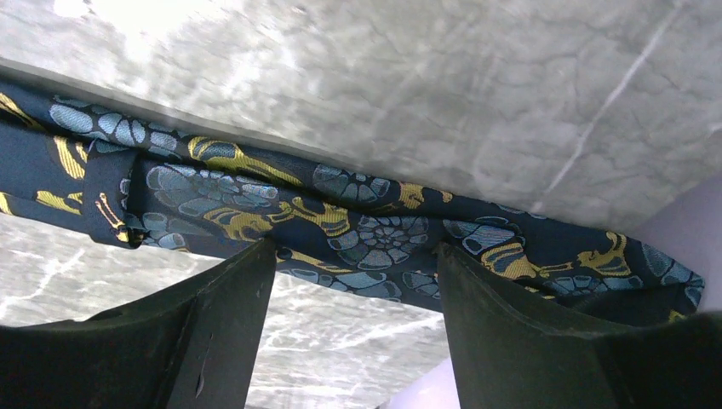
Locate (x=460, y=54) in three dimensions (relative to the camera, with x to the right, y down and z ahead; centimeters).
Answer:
(2.5, -4.0, 9.9)

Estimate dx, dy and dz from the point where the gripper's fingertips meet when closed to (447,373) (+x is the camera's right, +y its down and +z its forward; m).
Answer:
(0.060, 0.097, 0.101)

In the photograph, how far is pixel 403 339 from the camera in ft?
0.718

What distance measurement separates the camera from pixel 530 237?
13.7 cm

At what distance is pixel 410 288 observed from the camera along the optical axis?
0.158 meters

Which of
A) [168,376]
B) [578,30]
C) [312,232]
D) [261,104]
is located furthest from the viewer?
[312,232]

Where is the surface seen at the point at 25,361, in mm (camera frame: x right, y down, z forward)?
(-43, 20, 46)

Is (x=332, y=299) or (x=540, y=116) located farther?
(x=332, y=299)

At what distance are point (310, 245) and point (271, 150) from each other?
0.040m

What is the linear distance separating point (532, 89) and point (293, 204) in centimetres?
8.3

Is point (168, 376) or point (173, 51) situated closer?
point (168, 376)

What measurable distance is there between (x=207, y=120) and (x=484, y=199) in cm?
9.9

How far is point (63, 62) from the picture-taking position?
0.109m

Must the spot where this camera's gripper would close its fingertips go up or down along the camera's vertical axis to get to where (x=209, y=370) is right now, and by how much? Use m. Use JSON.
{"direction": "down", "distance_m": 0.022}

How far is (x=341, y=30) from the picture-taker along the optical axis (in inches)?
3.81

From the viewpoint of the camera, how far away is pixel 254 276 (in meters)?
0.123

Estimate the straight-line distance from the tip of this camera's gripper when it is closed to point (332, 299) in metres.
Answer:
0.054

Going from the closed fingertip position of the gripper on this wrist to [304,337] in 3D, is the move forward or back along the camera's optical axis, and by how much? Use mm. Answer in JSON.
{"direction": "forward", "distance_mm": 77}

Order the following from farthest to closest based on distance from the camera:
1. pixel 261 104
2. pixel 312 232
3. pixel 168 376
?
pixel 312 232
pixel 261 104
pixel 168 376

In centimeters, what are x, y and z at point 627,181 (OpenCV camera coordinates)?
(8.8, -0.7, 12.4)

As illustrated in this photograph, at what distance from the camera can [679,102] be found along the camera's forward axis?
104mm

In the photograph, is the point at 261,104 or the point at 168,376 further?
the point at 261,104

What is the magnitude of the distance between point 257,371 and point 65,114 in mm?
220

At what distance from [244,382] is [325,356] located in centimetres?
13.7

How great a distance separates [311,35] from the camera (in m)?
0.098

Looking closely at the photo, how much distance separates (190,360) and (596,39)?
0.124 m

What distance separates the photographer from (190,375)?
0.261 feet
